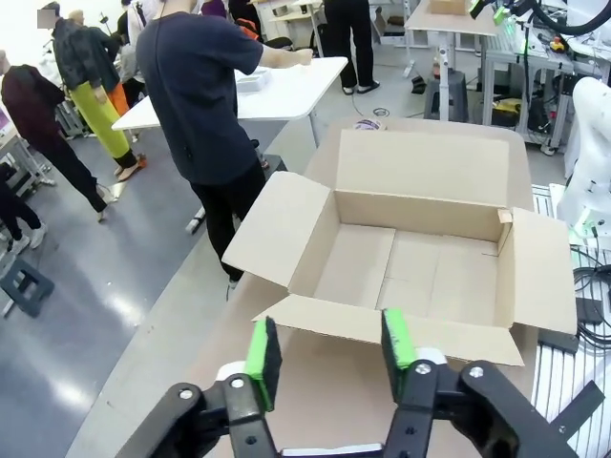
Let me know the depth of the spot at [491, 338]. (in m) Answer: Around 0.39 m.
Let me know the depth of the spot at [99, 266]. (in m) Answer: Around 2.18 m.
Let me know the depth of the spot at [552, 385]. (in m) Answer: Around 0.54 m.
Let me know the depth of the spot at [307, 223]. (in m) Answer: Around 0.63 m.
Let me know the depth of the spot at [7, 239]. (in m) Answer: Around 2.71 m.
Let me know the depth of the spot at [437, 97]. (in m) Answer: Around 2.37 m.
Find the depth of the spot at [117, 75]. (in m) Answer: Around 2.63 m.
